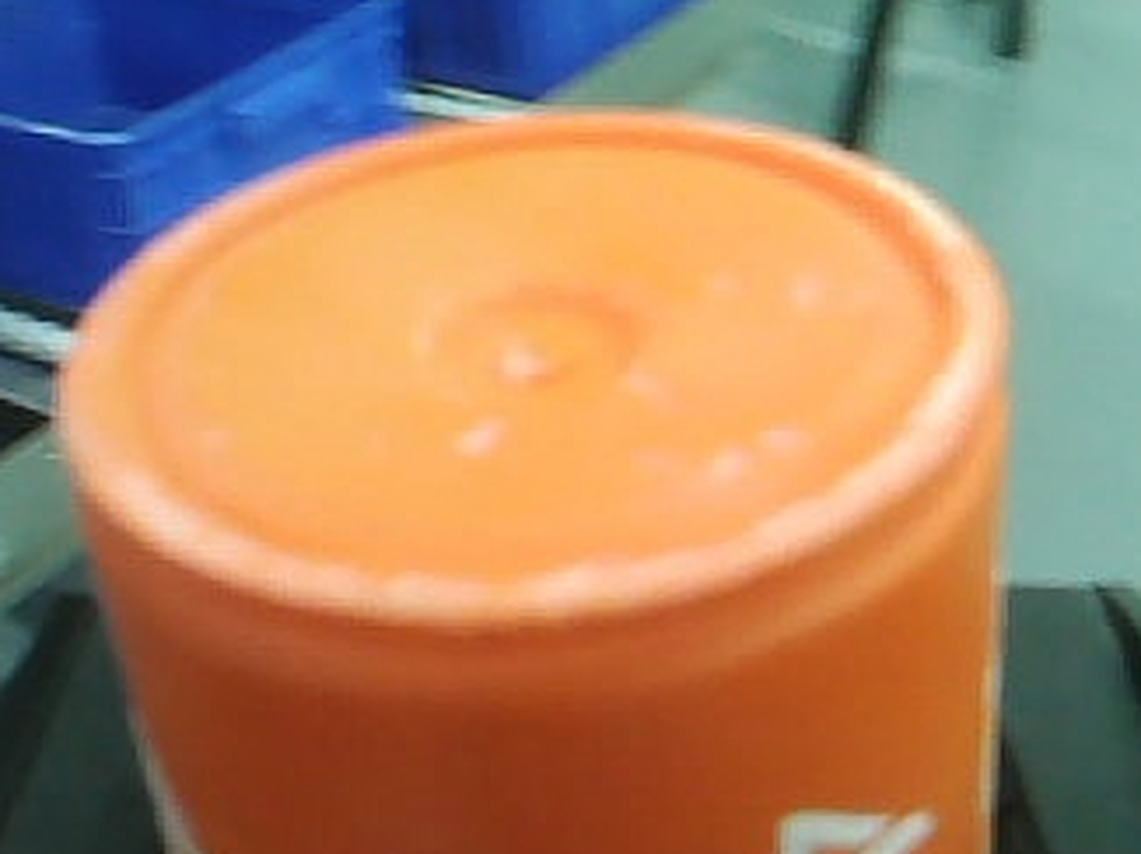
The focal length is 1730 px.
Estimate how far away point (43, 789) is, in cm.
9.5
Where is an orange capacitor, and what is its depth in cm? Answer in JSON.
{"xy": [540, 467], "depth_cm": 7.8}
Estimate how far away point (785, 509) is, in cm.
7.5
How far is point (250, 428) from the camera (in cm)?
8.2
